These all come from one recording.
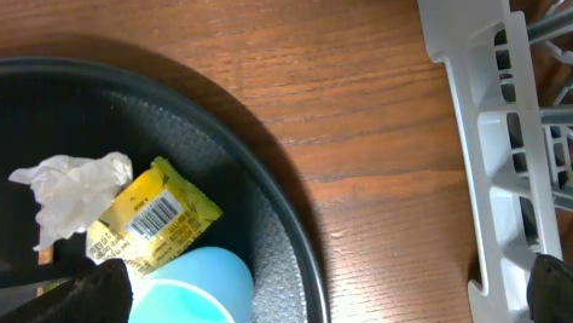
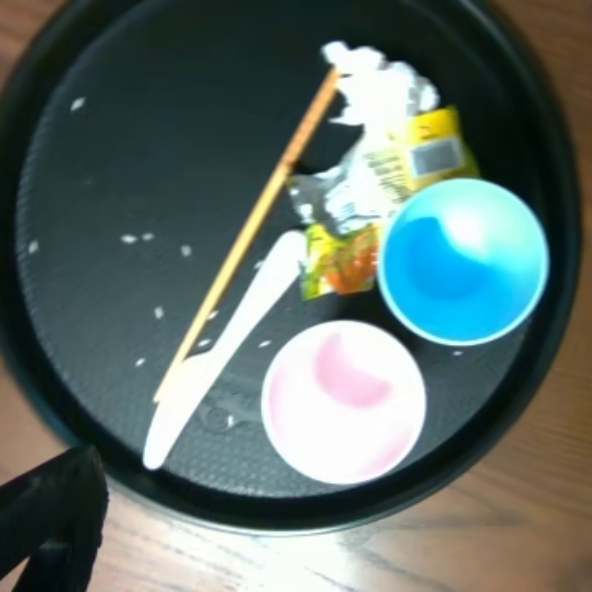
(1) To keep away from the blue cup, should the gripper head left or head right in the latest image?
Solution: left
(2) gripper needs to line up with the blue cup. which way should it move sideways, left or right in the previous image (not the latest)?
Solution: left
